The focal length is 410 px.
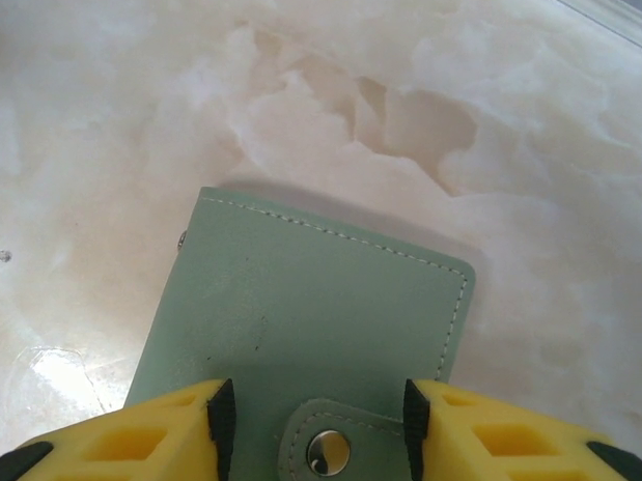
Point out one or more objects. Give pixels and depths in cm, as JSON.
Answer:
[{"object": "card holder", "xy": [307, 314], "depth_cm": 10.3}]

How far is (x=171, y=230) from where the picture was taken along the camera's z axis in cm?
12.0

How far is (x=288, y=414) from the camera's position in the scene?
0.326 ft

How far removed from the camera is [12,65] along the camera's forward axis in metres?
0.126

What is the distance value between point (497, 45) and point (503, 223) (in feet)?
0.190

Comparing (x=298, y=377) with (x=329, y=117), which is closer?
(x=298, y=377)

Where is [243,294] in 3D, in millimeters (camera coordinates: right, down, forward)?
(-20, 14, 104)

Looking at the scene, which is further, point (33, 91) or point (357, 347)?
point (33, 91)

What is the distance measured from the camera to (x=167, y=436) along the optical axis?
65 mm

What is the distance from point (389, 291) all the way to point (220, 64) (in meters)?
0.087

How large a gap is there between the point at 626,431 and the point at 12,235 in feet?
0.612

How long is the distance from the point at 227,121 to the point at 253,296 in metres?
0.056

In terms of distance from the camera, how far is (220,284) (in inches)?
4.10

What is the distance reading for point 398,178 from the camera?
124 mm

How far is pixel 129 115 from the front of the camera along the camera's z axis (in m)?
0.125

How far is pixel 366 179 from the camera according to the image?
12.3cm

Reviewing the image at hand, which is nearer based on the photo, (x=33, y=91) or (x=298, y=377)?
(x=298, y=377)

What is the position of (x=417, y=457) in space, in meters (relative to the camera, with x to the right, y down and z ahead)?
(0.020, 0.045, 0.083)
